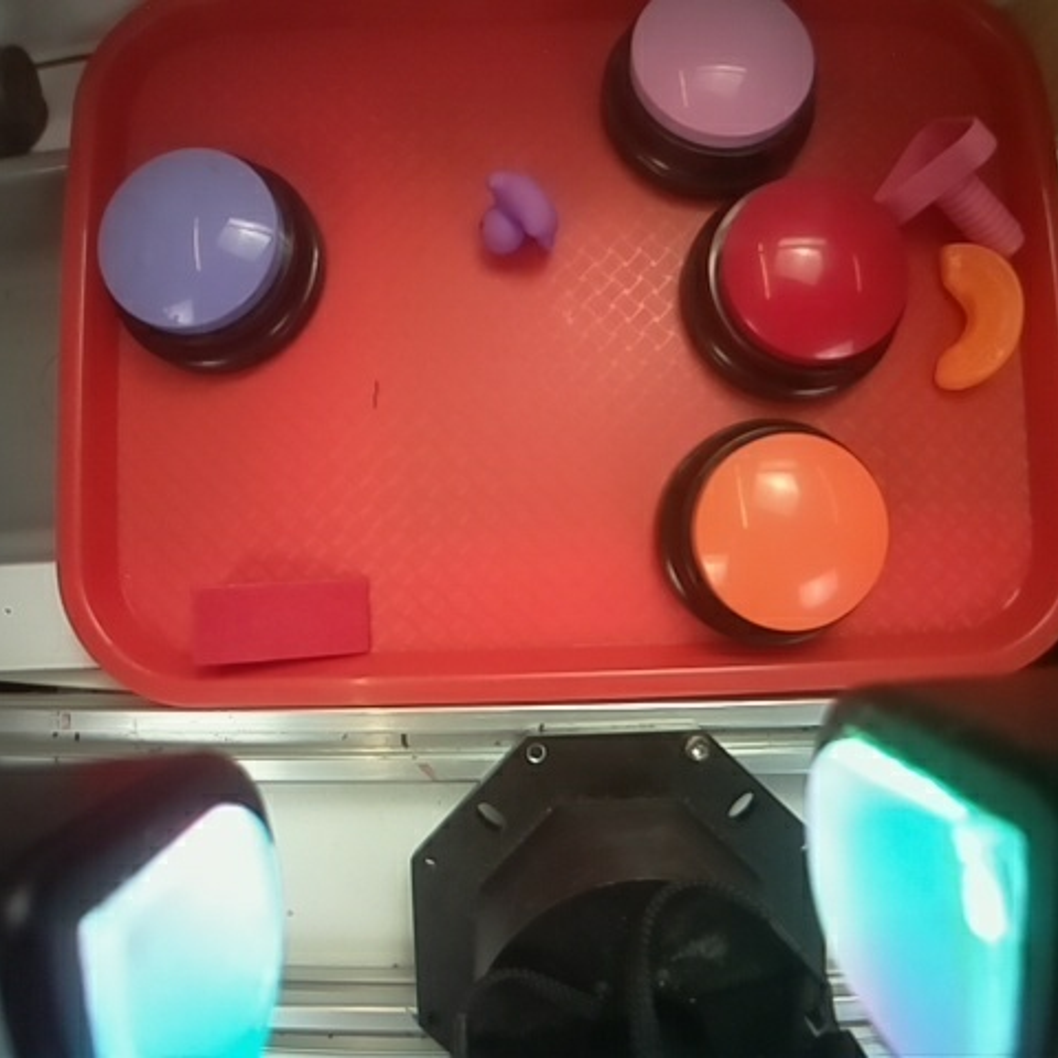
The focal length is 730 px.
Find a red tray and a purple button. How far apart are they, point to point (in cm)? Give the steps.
Red tray: at (466, 439), depth ≈ 28.6 cm
Purple button: at (719, 67), depth ≈ 26.3 cm
Offset across the image ≈ 16.8 cm
Depth offset = 28.6 - 26.3 = 2.3 cm
Total distance = sqrt(offset across the image^2 + depth offset^2) = sqrt(16.8^2 + 2.3^2) = 17.0 cm
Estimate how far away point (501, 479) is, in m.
0.29
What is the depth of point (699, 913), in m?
0.19
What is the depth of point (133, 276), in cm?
25.4
